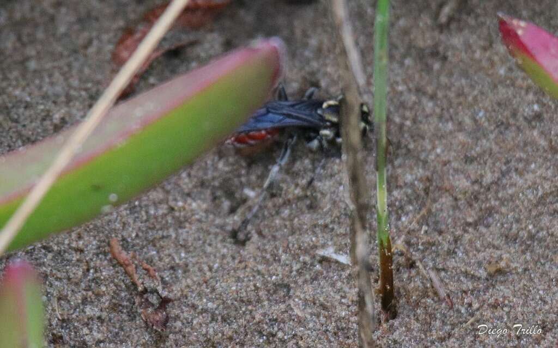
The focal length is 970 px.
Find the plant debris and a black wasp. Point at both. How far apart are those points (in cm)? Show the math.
Plant debris: pixel (144, 287), depth ≈ 9.7 cm
Black wasp: pixel (296, 126), depth ≈ 11.1 cm
Difference in the image plane ≈ 2.3 cm
Depth difference = 11.1 - 9.7 = 1.4 cm
Straight-line distance = sqrt(difference in the image plane^2 + depth difference^2) = sqrt(2.3^2 + 1.4^2) = 2.7 cm
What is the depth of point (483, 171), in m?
0.102
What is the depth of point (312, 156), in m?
0.108
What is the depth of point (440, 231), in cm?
10.0
